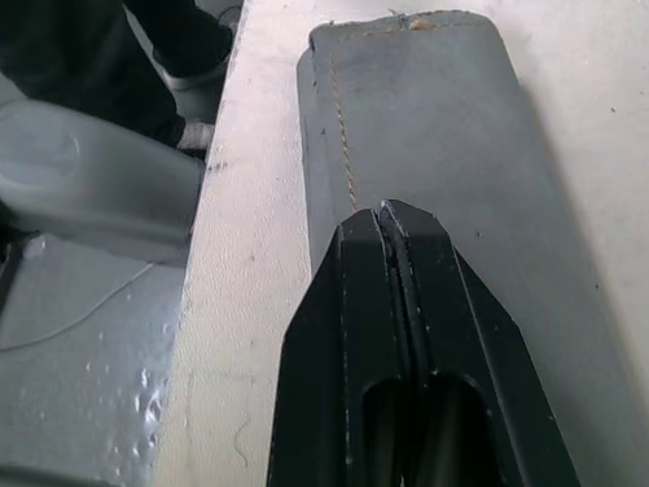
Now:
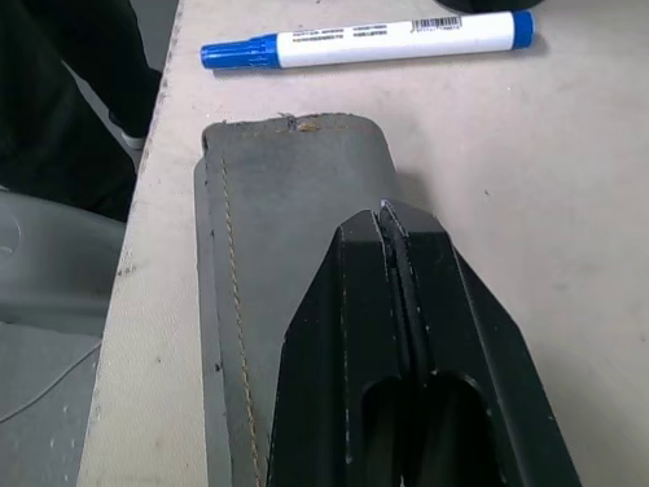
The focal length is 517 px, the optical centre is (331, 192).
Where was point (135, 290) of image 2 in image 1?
[225, 188]
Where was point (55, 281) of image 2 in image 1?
[110, 201]
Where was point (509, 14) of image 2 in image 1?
out of view
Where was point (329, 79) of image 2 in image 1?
out of view
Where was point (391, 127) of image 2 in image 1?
[506, 35]
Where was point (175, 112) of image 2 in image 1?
[265, 11]
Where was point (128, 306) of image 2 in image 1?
[219, 203]
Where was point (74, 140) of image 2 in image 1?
[121, 72]
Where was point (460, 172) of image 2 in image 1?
[583, 86]
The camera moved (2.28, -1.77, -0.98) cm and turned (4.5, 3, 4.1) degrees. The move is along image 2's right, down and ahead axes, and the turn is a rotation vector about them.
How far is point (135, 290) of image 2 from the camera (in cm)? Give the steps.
In image 1: (225, 188)
Lens distortion: small
Corrected for the turn = (225, 188) rotated by (-4.5, -3, -4.1) degrees = (198, 238)
Shift in x = 198 - 135 = 63 px
Pixels from centre = 198 - 331 = -133 px
Depth = (focal length * move right - pixels from centre * move ahead) / shift = (517 * 2.28 - (-133) * (-0.98)) / 63 = (1178.76 - 130.34) / 63 = 1048.42 / 63 = 16.6 cm
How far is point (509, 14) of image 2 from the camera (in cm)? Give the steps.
In image 1: out of view, so can't triangulate
Estimated depth: about 18.8 cm
